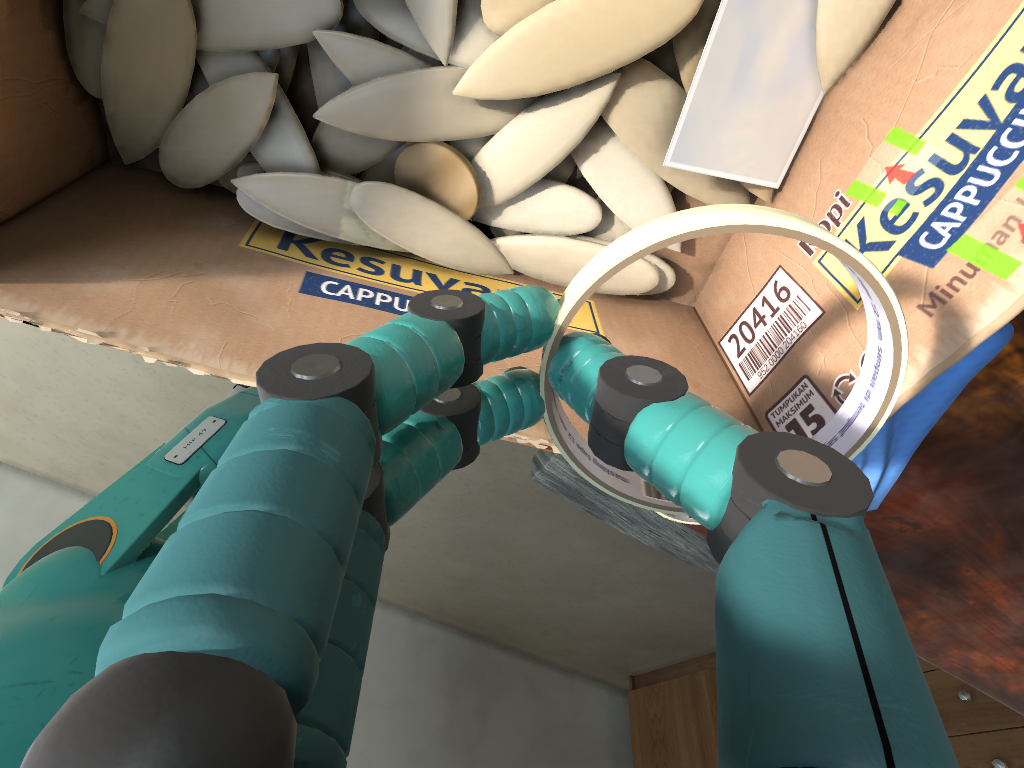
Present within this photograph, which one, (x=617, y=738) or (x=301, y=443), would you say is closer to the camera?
(x=301, y=443)

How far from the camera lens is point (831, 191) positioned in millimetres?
181

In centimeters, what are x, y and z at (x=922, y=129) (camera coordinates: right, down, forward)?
(12.5, -7.7, 15.2)

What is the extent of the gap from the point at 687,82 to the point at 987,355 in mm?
221

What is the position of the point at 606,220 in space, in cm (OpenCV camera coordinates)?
(4.2, -7.3, 22.3)

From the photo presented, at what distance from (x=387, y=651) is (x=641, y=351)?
239.2 centimetres

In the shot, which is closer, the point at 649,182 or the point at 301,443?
the point at 301,443

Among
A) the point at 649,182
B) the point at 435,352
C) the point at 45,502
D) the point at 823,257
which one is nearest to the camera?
the point at 435,352

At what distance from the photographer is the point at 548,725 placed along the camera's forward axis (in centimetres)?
246.6

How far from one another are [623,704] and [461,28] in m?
3.33

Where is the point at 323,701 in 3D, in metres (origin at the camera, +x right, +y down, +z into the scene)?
(-0.023, 0.039, 0.061)

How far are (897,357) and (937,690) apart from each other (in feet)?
7.46

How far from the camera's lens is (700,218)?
0.332 ft

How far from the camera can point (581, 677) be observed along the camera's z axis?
2.74 meters

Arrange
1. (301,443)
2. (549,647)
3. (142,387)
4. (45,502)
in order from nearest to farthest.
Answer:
(301,443) < (142,387) < (45,502) < (549,647)

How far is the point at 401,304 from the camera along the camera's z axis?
211mm

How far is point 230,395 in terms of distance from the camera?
0.69 metres

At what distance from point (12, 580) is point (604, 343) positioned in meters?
0.62

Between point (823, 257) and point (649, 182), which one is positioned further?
point (649, 182)

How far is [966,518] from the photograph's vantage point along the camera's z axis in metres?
0.35

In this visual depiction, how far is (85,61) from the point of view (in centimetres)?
18.9

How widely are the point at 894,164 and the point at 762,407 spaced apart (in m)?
0.10

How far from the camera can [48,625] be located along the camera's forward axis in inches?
15.49
